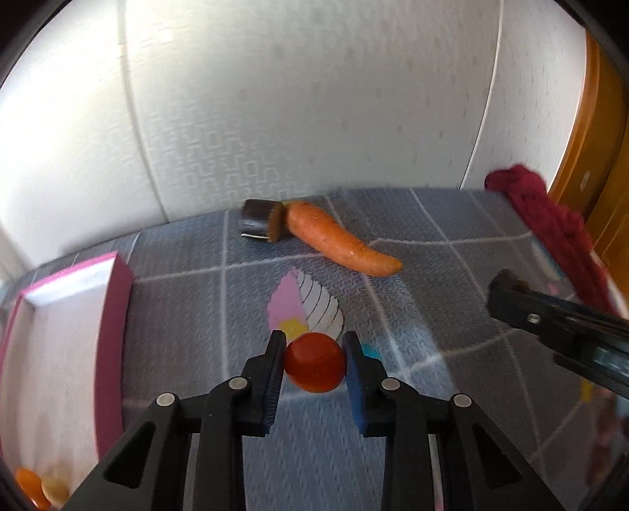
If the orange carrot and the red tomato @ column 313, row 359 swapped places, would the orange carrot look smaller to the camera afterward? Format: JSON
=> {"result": "no"}
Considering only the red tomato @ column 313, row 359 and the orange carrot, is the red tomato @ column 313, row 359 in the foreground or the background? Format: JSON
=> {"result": "the foreground"}
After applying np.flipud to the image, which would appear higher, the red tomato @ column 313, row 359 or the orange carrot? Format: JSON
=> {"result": "the red tomato"}
